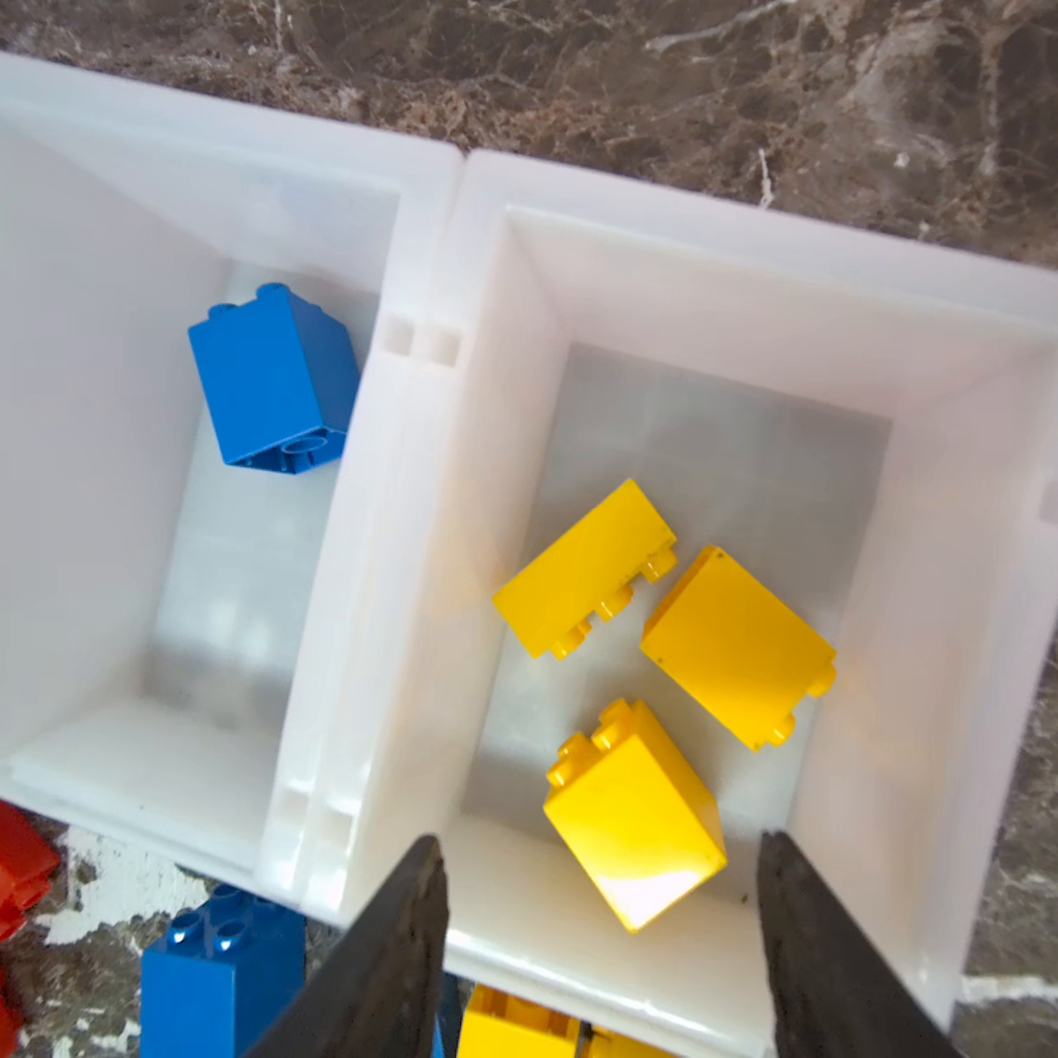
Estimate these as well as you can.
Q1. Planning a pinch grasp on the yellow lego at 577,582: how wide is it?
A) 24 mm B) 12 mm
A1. A) 24 mm

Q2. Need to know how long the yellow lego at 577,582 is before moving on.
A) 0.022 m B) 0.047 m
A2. B) 0.047 m

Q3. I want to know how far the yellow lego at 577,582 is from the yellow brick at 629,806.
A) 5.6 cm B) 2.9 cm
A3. A) 5.6 cm

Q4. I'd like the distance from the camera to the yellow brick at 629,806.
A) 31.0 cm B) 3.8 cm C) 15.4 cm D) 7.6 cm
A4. C) 15.4 cm

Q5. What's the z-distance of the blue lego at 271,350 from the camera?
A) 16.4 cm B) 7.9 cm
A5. A) 16.4 cm

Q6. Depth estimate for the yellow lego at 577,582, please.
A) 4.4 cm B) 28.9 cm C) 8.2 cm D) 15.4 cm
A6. D) 15.4 cm

